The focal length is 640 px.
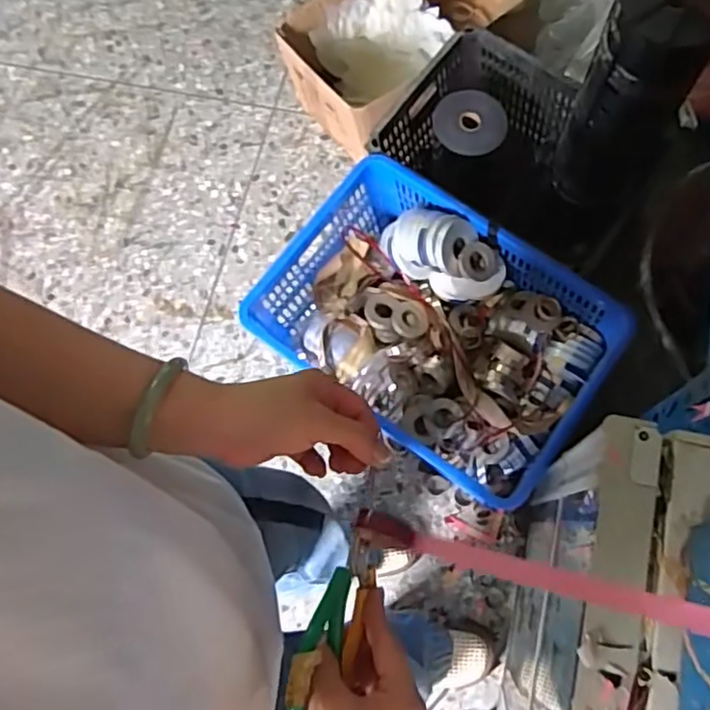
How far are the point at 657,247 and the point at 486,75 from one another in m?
0.523

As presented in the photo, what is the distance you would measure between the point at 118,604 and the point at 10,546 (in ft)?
0.164

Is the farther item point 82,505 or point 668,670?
point 668,670

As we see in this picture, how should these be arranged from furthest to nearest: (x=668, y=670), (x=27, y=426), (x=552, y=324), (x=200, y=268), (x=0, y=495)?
(x=200, y=268)
(x=552, y=324)
(x=668, y=670)
(x=27, y=426)
(x=0, y=495)

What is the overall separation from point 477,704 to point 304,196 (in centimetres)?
116.6

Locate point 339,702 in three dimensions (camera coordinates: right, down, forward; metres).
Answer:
(-0.005, 0.203, 0.385)

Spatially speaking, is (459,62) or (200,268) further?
(200,268)

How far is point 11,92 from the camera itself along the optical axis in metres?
1.802

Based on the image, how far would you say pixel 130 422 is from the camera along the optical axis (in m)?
0.412

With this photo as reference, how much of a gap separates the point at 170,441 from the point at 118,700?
0.619ft

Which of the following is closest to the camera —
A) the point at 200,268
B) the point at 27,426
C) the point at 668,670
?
the point at 27,426

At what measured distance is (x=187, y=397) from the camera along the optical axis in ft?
1.406

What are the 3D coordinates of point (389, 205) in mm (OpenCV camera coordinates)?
(82, -317, 1339)

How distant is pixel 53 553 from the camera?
0.256m

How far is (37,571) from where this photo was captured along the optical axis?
249 millimetres

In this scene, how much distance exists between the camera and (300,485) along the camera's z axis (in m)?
0.879

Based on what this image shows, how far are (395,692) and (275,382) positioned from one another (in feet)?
0.685

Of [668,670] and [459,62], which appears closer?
[668,670]

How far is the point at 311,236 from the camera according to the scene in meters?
1.196

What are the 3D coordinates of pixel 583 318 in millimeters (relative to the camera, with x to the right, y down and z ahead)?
(440, -71, 1156)

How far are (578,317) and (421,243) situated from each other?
0.336 metres

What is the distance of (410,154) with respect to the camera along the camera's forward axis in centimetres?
136.4

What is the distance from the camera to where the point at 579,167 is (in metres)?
1.123
